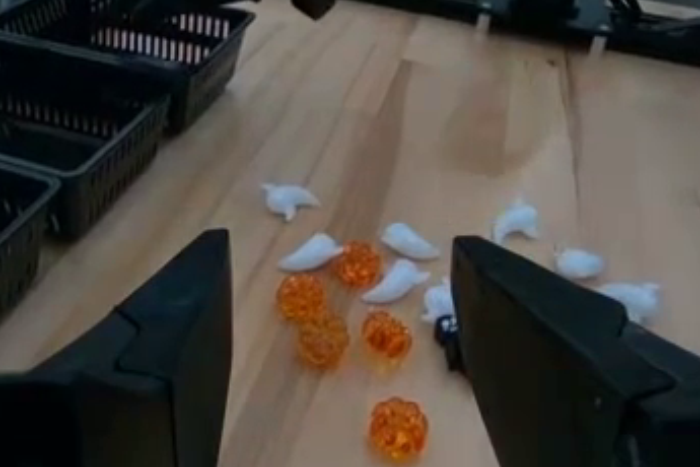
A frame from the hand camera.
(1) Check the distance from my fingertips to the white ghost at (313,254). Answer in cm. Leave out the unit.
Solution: 22
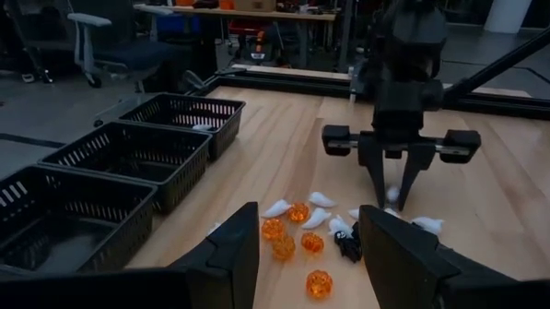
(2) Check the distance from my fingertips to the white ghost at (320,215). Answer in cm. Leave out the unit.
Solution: 21
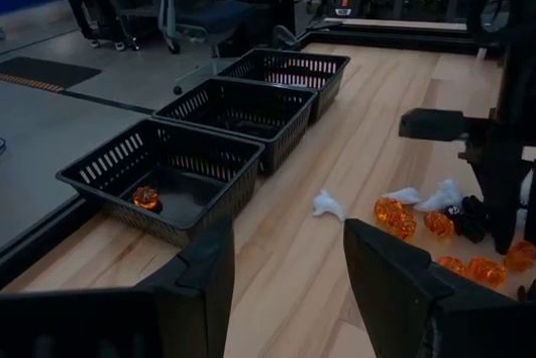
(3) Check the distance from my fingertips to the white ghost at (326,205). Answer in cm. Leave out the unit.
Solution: 18
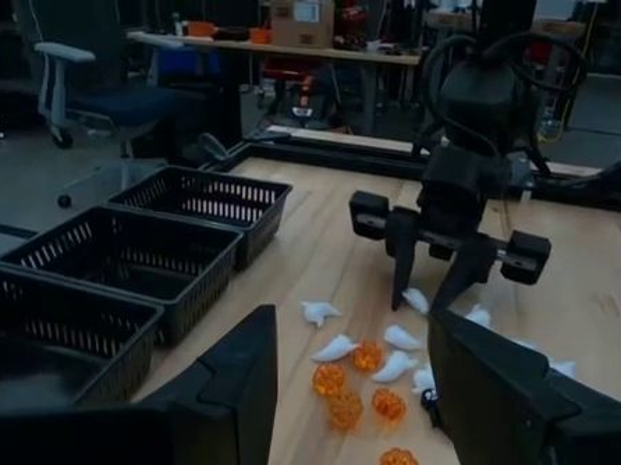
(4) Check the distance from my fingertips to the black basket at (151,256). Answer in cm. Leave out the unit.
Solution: 36
